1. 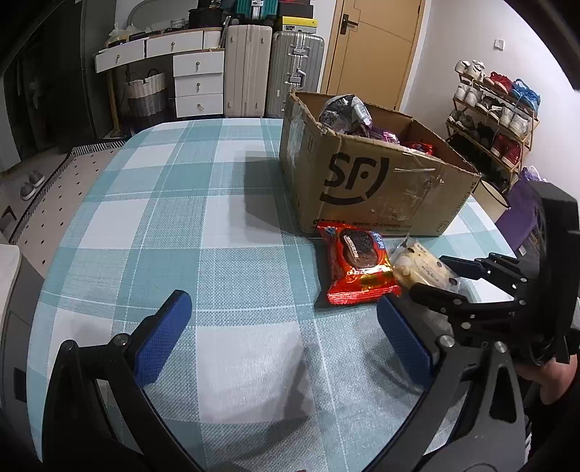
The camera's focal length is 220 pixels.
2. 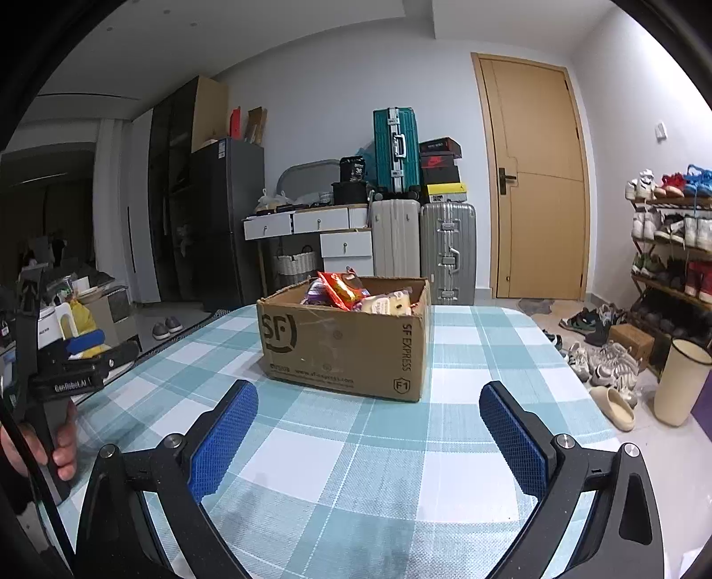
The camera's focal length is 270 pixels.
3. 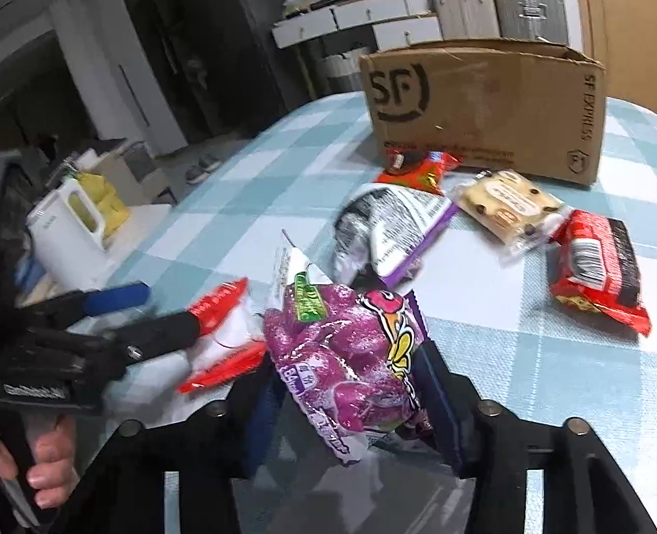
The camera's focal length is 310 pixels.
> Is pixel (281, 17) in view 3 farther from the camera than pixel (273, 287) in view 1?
yes
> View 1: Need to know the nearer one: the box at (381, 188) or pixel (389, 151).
pixel (389, 151)
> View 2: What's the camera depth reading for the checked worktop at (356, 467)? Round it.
20 cm
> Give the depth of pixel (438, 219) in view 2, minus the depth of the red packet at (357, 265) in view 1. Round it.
138 cm
